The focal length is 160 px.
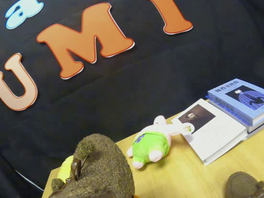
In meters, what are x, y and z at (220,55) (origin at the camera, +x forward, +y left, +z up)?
(0.691, -0.450, 0.287)

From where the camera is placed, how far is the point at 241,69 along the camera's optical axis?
72.3 centimetres

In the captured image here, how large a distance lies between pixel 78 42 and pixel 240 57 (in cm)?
83.0

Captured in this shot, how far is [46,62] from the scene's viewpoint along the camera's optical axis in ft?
2.049

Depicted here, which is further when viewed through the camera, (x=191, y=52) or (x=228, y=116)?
(x=191, y=52)

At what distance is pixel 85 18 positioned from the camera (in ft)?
1.911

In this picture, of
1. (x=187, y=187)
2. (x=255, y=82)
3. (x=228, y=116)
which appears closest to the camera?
(x=187, y=187)

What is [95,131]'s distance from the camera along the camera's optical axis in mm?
756

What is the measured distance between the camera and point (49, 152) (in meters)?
0.768

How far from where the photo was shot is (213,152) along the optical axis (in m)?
0.357

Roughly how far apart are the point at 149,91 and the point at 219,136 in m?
0.404

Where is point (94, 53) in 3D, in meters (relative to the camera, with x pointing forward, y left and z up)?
(0.641, 0.157, 0.231)

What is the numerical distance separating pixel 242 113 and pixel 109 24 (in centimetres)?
62.7

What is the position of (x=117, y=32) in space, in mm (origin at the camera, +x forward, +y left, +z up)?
(621, 59, 337)

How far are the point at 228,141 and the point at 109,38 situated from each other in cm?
61.7

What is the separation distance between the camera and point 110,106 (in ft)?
2.370

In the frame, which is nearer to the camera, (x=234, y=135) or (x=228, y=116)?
(x=234, y=135)

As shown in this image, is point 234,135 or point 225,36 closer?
point 234,135

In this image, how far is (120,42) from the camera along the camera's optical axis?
638 millimetres

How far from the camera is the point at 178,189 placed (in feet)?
1.070

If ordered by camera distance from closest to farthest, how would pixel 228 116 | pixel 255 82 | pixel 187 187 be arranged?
pixel 187 187, pixel 228 116, pixel 255 82

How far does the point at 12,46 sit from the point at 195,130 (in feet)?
2.992

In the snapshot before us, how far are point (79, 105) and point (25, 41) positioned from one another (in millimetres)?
468
